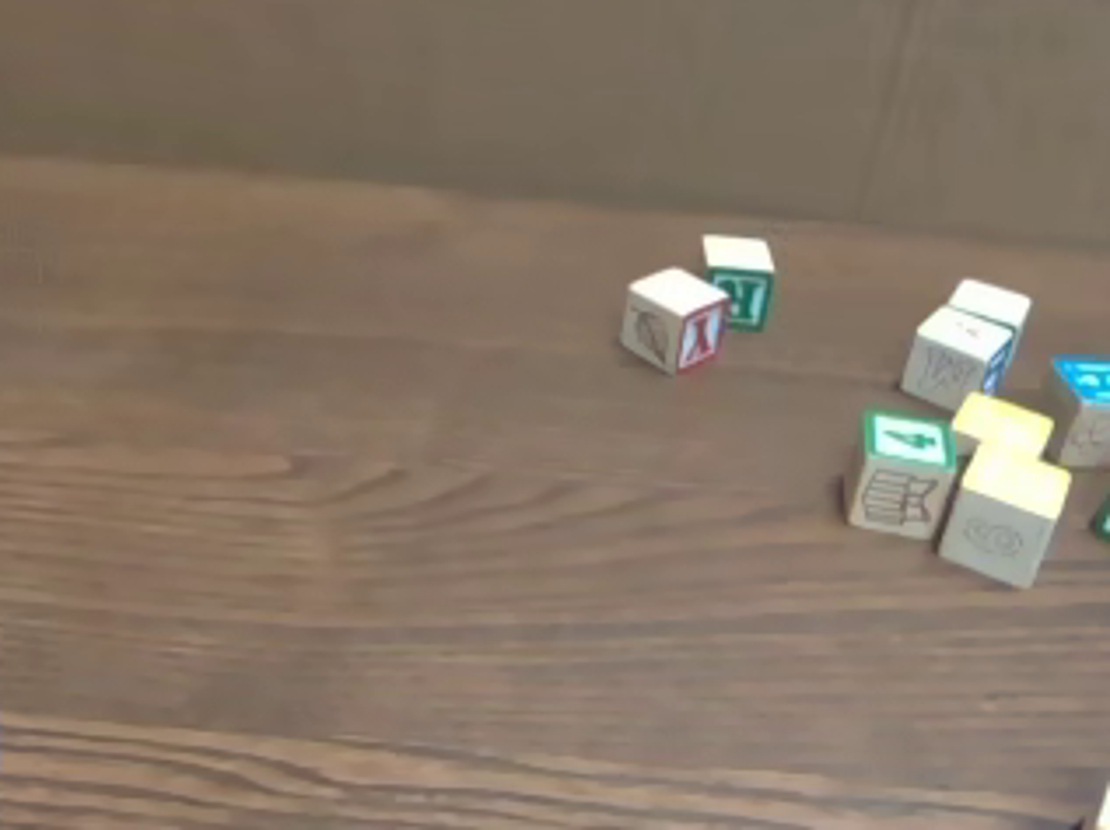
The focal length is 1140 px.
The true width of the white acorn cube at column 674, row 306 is 42 millimetres.
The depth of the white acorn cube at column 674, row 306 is 460 millimetres.
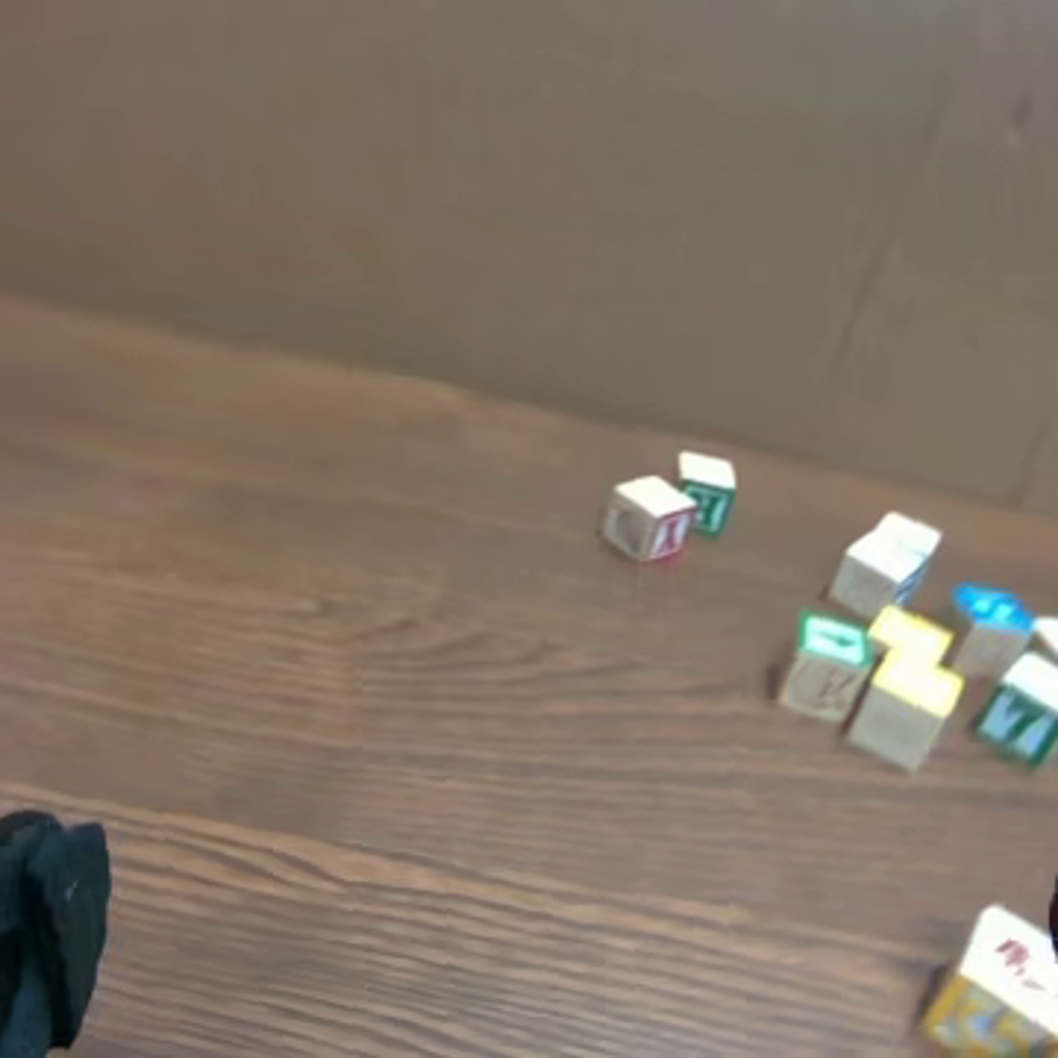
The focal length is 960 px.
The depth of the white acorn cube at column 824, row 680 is 389 millimetres.
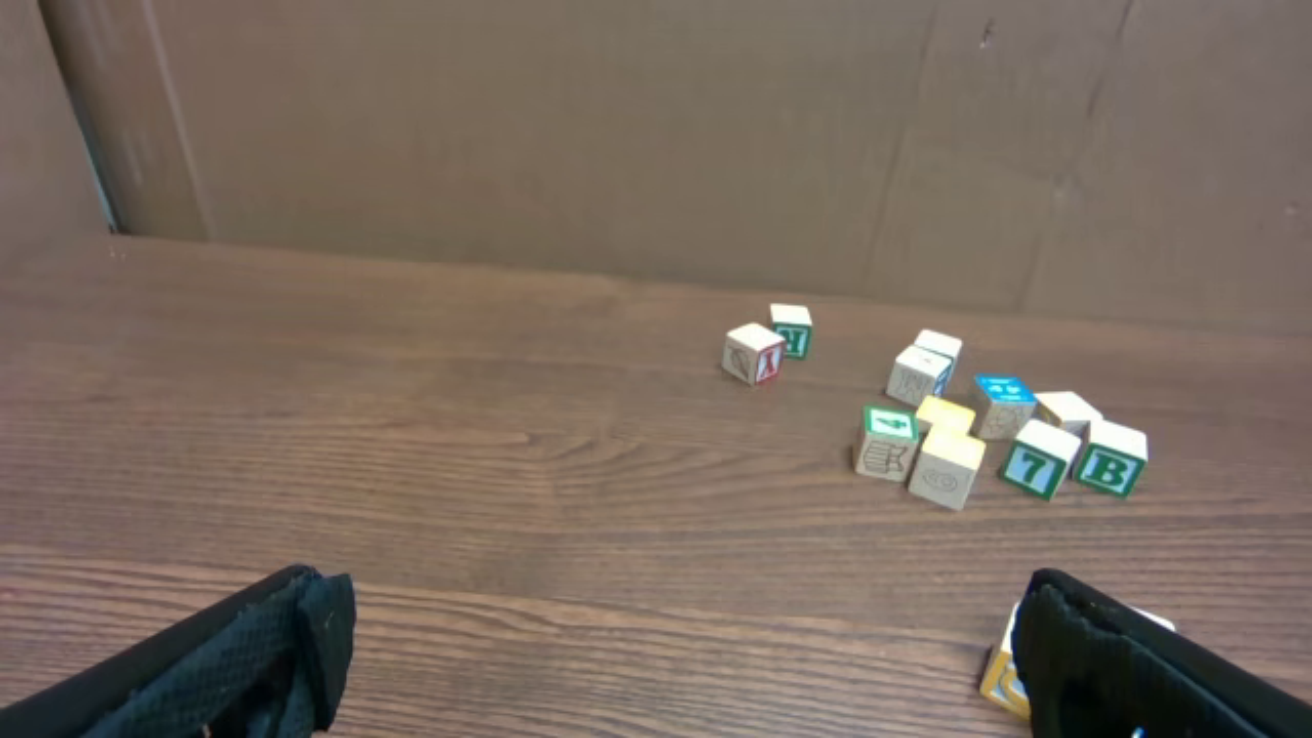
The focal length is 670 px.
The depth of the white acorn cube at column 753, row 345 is 460 millimetres.
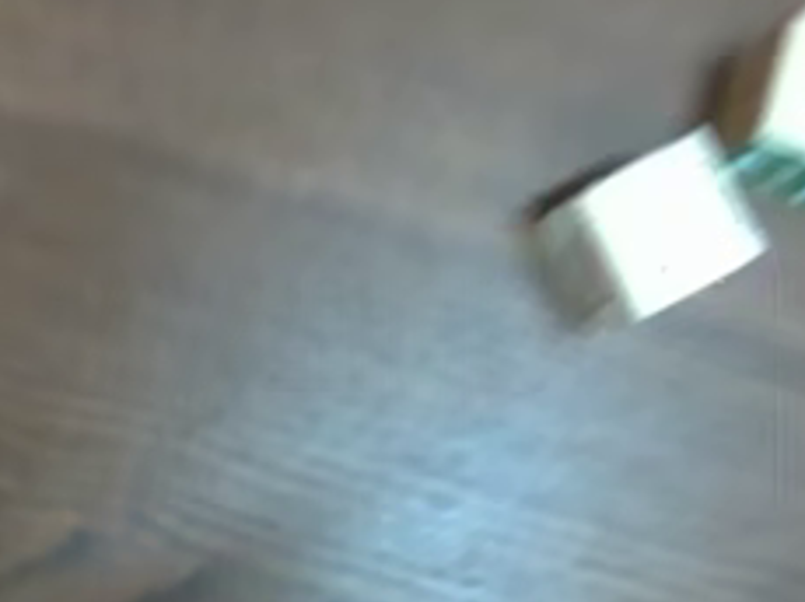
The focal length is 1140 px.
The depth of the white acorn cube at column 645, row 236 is 246 millimetres.
